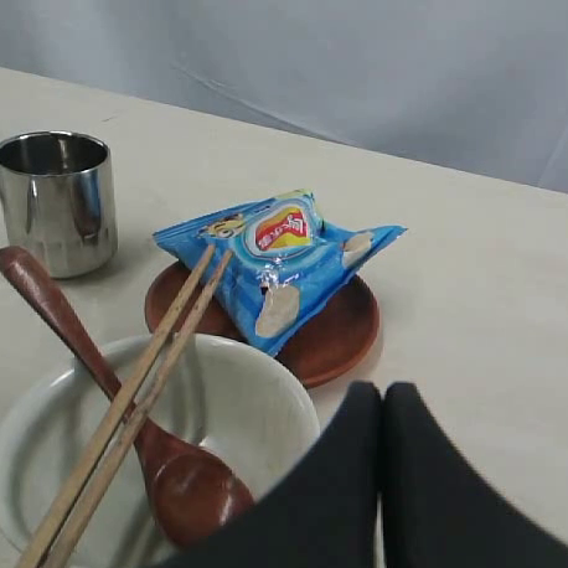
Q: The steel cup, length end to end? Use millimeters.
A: 98
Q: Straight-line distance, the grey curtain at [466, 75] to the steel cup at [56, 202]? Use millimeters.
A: 618
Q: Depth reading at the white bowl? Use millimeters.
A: 317
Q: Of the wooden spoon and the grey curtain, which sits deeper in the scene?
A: grey curtain
